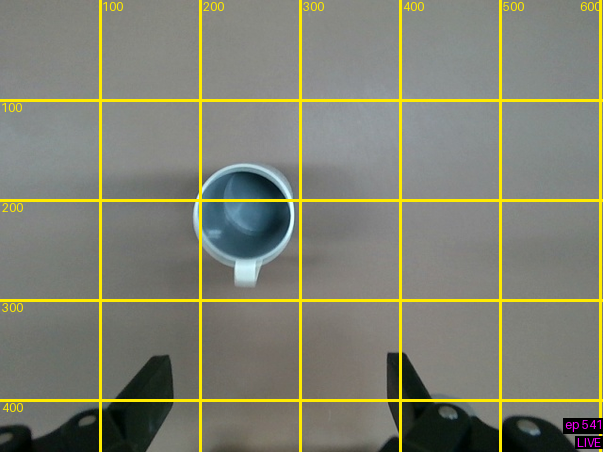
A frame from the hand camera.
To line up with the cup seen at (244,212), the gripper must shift left.
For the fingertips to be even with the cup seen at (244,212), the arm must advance 23.4 centimetres.
